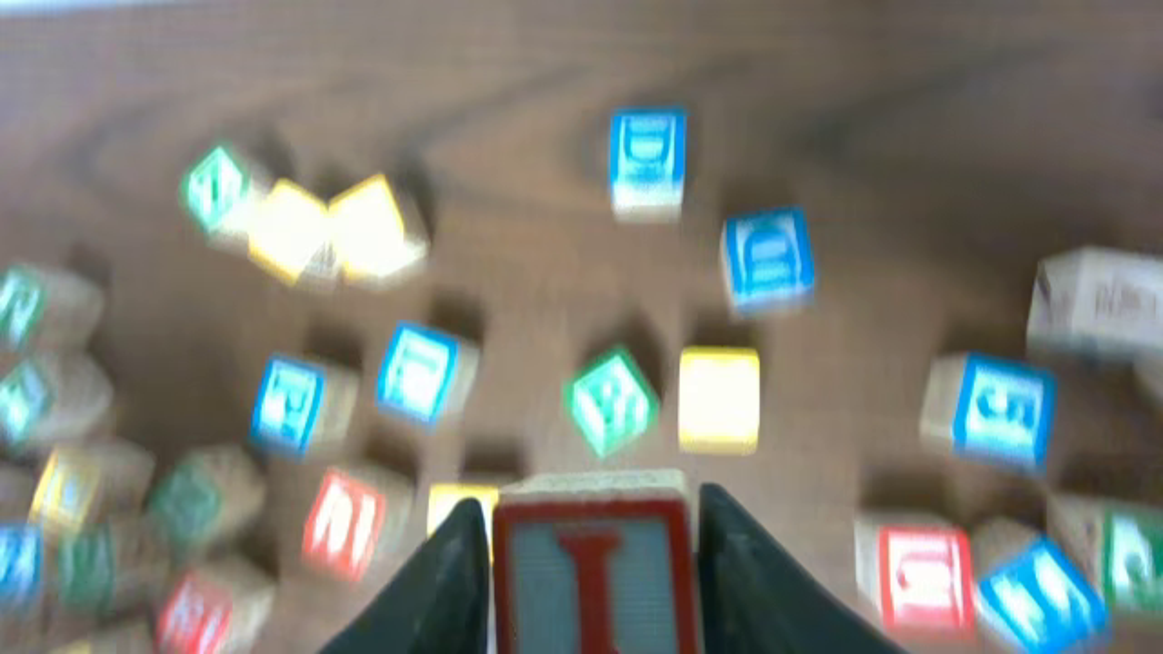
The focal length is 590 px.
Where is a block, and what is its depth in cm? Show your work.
Pixel: (987, 411)
Edges: (979, 457), (999, 359)
Size in the image = sqrt((999 - 979)**2 + (457 - 359)**2) = 100 px
True size ~ 3.6 cm
Depth = focal length * true size / size in the image = 590 * 3.6 / 100 = 21.2 cm
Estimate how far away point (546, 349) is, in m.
0.271
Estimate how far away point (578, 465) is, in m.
0.263
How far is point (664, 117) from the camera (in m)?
0.240
